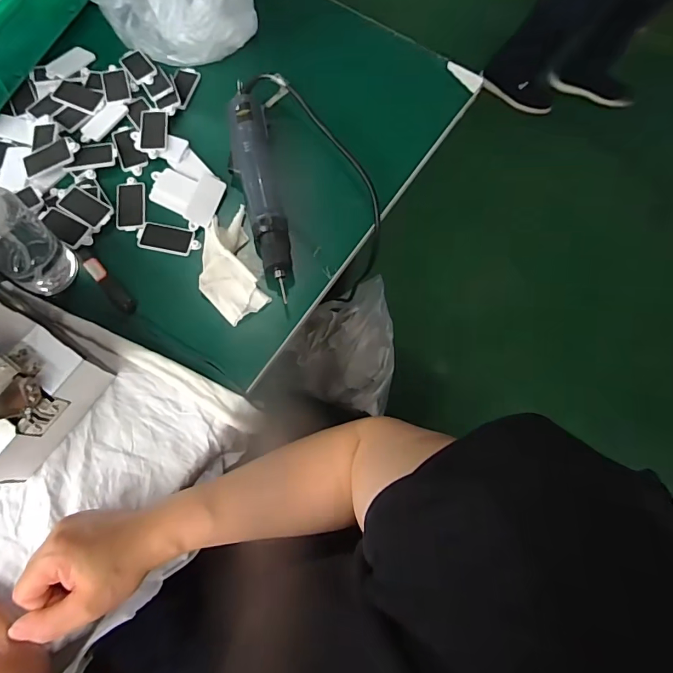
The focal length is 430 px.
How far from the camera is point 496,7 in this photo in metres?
1.752

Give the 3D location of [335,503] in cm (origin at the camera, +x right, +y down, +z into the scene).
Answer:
(-0.2, 13.7, 36.6)

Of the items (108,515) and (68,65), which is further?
(68,65)

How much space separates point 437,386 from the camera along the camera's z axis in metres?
1.444

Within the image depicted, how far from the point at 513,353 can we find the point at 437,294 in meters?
0.296

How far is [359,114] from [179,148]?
0.901 feet

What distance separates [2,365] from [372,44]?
0.598 metres

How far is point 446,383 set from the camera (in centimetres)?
142.8

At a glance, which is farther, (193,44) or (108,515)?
(193,44)

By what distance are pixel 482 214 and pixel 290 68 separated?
930 millimetres

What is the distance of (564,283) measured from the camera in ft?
4.080

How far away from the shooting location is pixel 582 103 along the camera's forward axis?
1.393 m

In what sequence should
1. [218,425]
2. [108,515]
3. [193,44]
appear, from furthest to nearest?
[193,44] → [218,425] → [108,515]

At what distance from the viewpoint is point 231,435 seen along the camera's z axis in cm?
44.3

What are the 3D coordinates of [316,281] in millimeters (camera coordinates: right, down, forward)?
(-24, -63, 489)

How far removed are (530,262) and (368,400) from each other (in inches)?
25.02

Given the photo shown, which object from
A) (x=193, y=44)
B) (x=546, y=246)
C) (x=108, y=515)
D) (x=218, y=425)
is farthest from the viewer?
(x=546, y=246)

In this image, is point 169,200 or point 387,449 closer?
point 387,449

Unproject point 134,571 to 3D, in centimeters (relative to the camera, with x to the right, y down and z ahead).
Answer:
(-16.1, 18.5, 33.7)

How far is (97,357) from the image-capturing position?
416 mm

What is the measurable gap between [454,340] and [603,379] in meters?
0.457

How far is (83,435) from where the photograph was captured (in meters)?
0.403

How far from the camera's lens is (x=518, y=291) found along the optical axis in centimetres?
131.5
